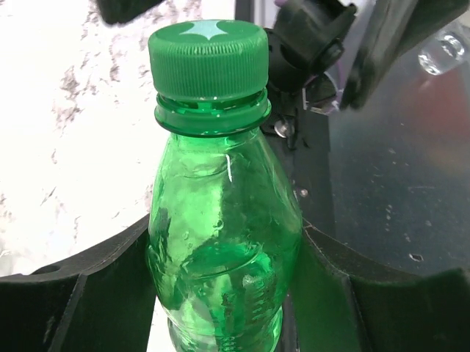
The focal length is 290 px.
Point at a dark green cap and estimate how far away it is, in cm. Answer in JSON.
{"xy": [213, 60], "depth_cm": 6.1}
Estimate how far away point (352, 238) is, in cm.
39.9
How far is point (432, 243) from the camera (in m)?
0.44
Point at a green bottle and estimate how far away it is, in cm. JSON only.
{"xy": [225, 225], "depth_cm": 8.5}
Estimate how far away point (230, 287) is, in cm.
9.0
